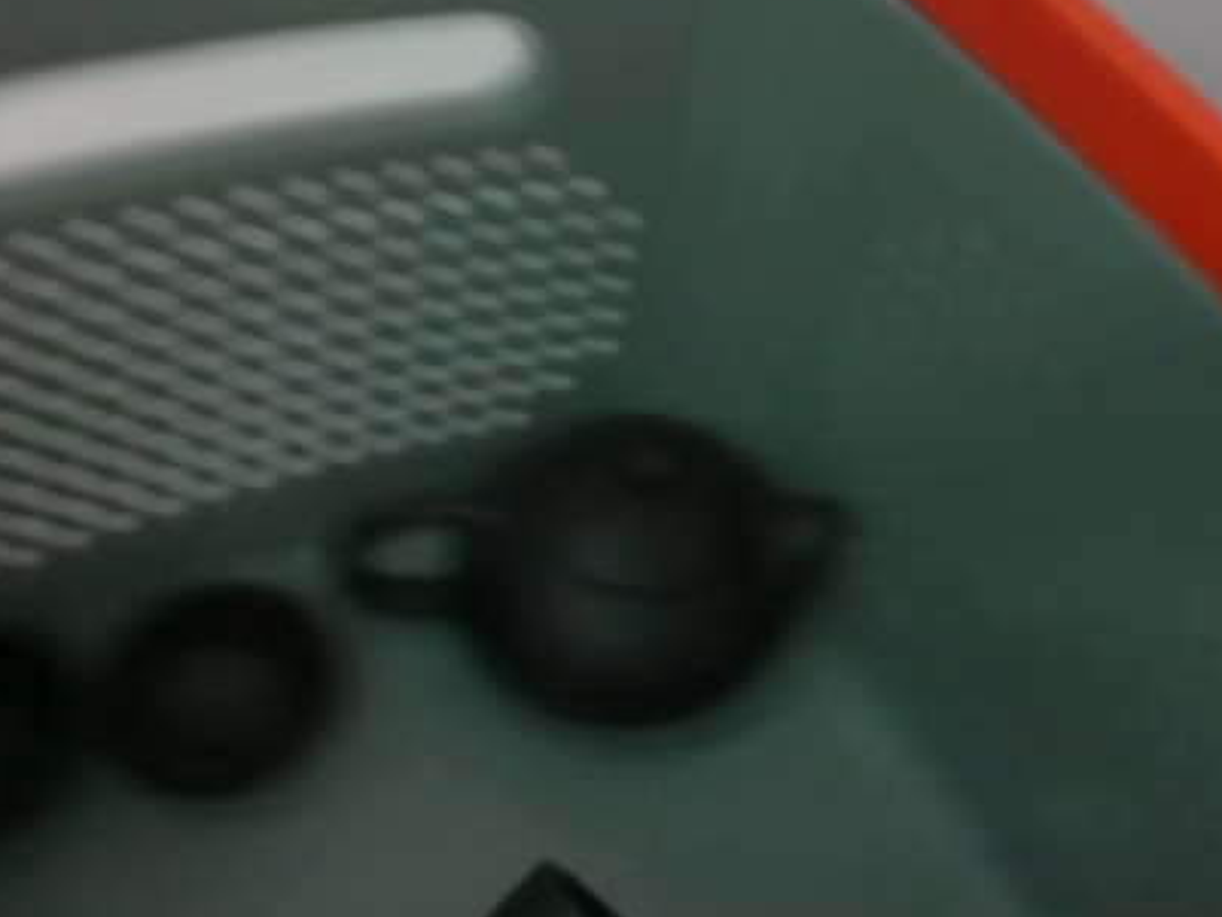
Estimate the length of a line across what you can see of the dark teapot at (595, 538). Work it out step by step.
Real span ≈ 6.9 cm
Edge pixels: (512, 681), (666, 418)
Span in pixels = √((666 − 512)² + (681 − 418)²) = 305 px
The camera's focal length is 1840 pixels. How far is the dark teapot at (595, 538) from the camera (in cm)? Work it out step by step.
Depth = focal length × real span ÷ span in pixels = 1840 × 6.9 ÷ 305 = 41.6 cm
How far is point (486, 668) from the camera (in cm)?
43.0
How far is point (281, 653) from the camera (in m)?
0.402
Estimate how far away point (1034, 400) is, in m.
0.375
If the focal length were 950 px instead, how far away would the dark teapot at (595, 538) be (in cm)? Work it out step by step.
Depth = focal length × real span ÷ span in pixels = 950 × 6.9 ÷ 305 = 21.5 cm
